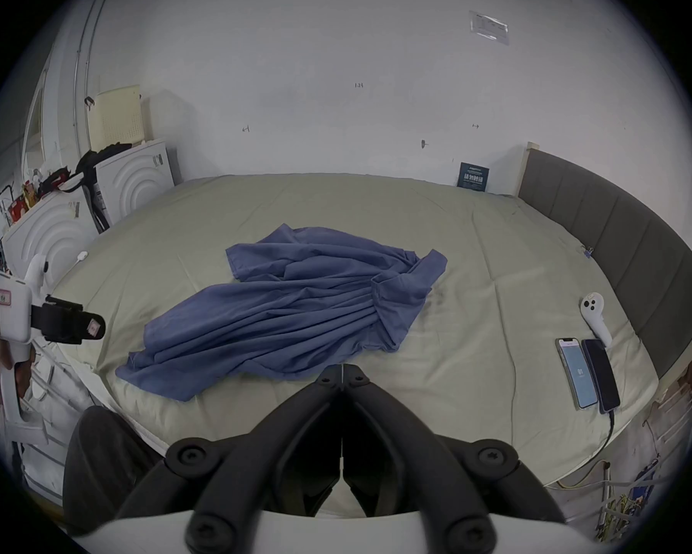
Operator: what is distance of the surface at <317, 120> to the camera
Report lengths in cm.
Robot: ~95.3 cm
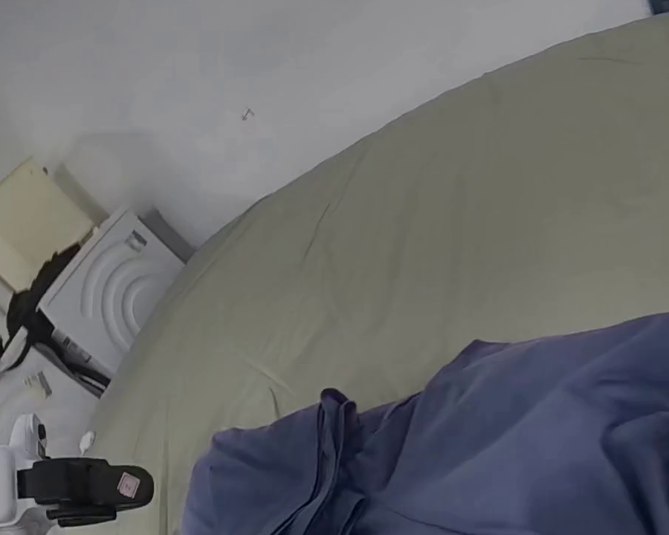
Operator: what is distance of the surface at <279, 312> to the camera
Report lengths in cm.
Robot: ~60.4 cm
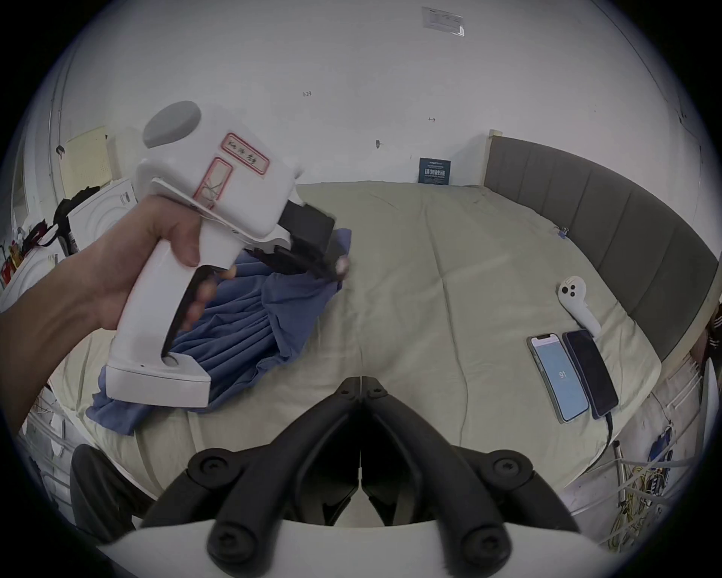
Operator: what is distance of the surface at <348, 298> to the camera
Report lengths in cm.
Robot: ~33.1 cm
